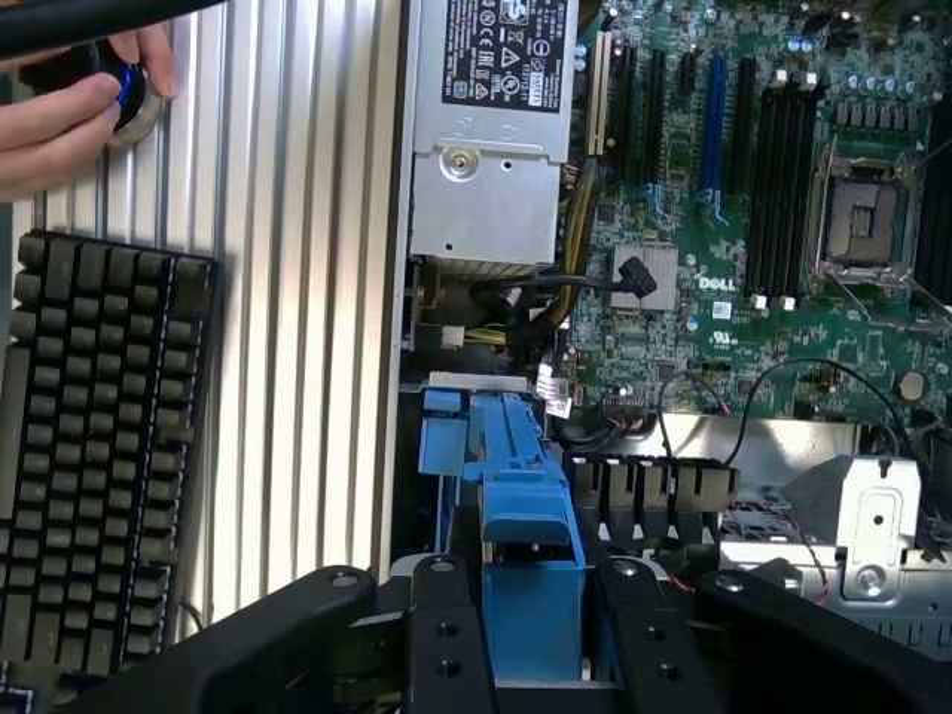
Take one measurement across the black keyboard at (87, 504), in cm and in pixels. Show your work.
Real size ≈ 28.9 cm
Edge pixels: (67, 670), (120, 245)
Apparent size = sqrt((120 - 67)^2 + (670 - 245)^2) = 428 px
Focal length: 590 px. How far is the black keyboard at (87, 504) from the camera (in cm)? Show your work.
Distance = focal length * real size / apparent size = 590 * 28.9 / 428 = 39.8 cm
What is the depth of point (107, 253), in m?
0.377
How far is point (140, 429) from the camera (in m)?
0.385
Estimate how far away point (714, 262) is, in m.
0.410
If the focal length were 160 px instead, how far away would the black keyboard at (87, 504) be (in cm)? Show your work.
Distance = focal length * real size / apparent size = 160 * 28.9 / 428 = 10.8 cm
